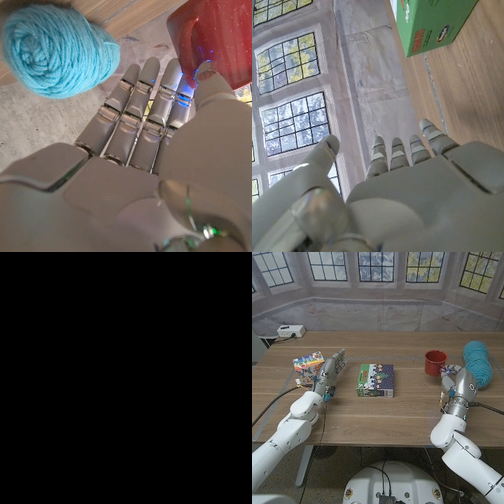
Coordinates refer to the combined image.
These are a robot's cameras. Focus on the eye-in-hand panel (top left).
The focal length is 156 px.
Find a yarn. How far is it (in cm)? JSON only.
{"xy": [57, 52], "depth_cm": 17.1}
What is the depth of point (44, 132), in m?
0.539
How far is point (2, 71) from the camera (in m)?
0.347
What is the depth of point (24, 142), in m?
0.480
